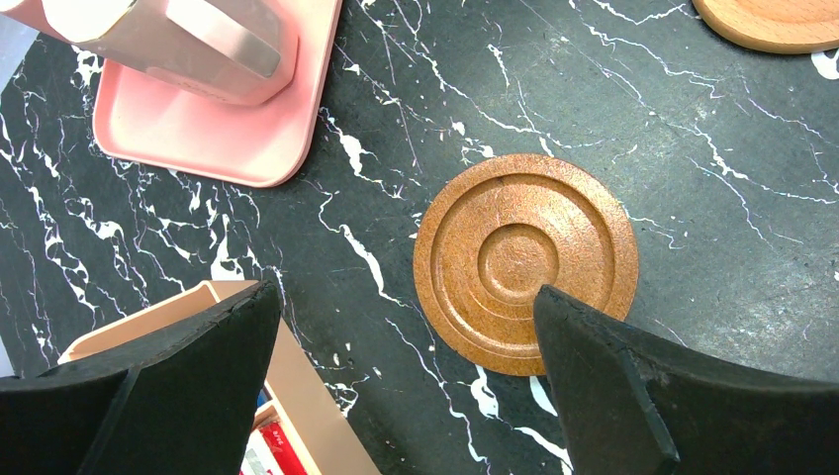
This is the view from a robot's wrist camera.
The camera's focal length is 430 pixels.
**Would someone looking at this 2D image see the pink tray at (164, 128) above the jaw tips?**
Yes

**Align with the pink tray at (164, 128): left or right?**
Left

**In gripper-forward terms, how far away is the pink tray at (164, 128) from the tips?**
19.7 cm

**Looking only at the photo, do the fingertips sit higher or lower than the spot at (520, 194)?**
Lower

